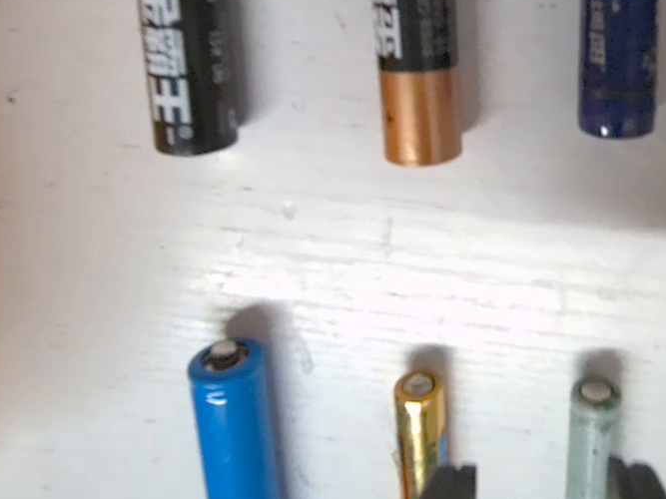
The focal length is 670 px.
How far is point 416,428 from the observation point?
140mm

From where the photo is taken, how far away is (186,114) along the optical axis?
12.4cm

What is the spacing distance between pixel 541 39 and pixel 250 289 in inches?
3.02

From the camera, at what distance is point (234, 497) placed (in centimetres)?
15.7

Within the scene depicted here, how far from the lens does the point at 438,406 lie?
14.0cm

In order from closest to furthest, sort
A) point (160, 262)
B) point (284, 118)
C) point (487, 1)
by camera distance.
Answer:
1. point (487, 1)
2. point (284, 118)
3. point (160, 262)

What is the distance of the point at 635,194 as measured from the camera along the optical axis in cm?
11.5

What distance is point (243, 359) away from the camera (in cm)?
14.9

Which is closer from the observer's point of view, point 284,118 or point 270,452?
point 284,118

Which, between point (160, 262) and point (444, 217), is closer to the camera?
point (444, 217)

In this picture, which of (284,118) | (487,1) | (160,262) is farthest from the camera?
(160,262)

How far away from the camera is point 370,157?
0.427 feet

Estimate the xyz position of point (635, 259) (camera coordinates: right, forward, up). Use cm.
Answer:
(5.7, 12.0, -0.3)

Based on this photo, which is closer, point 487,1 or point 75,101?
point 487,1

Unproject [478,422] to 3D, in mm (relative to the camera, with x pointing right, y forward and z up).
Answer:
(31, 146, -34)

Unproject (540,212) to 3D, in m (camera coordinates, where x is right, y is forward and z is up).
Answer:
(0.039, 0.123, 0.006)

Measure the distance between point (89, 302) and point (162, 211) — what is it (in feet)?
0.090

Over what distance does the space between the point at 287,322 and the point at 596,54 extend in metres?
0.083

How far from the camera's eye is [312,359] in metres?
0.153

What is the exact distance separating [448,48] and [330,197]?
0.040 m

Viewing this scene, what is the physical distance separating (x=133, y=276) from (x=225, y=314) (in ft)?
0.066

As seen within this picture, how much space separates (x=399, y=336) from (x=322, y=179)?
1.35 inches

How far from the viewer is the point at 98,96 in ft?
0.472
